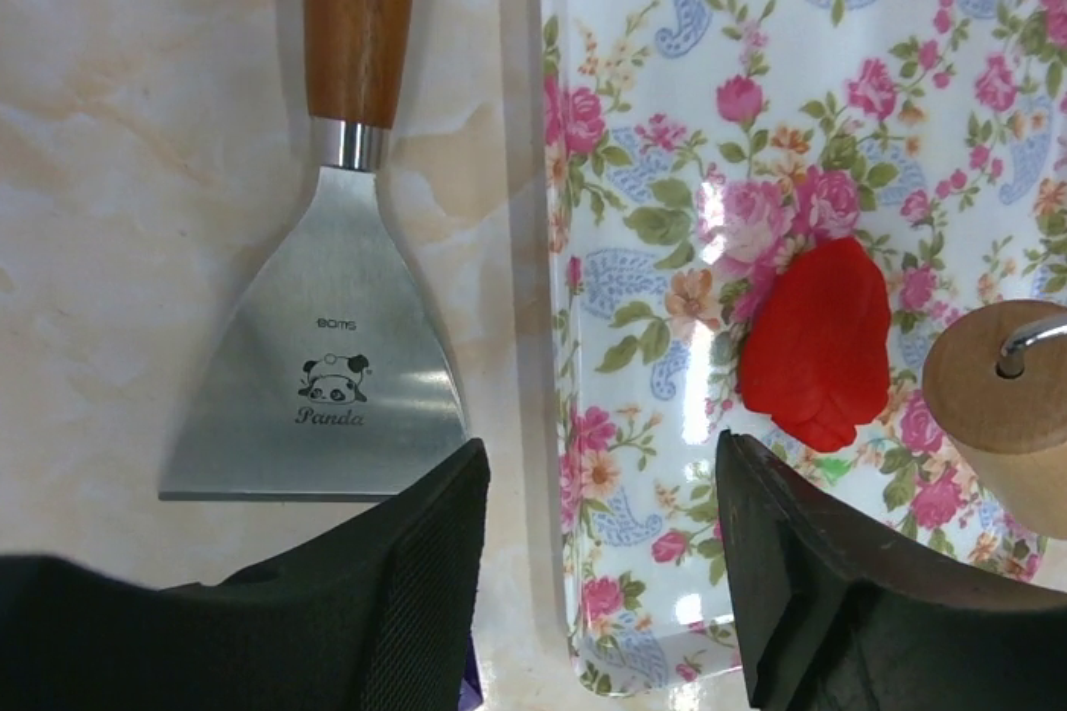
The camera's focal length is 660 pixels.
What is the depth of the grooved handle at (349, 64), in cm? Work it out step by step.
Real size ≈ 2.2 cm
Endpoints: (305, 64), (402, 64)
Size in pixels = 402 - 305 = 97 px
Depth = focal length × real size / size in pixels = 660 × 2.2 / 97 = 15.0 cm
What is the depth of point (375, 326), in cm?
18.8
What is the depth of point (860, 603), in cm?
6.8
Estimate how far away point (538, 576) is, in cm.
23.0
